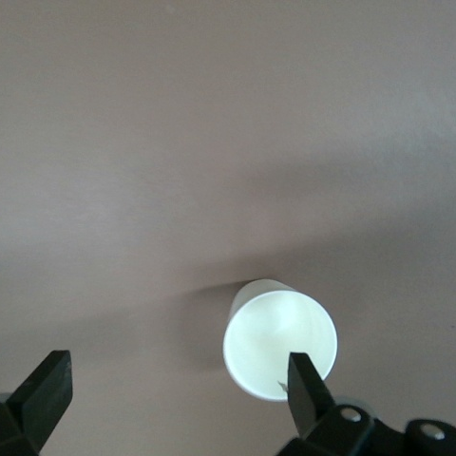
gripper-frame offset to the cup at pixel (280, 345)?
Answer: Right by 3.1 inches, down by 1.9 inches and forward by 6.0 inches.
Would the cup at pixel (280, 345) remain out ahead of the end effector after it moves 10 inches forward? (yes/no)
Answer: No.
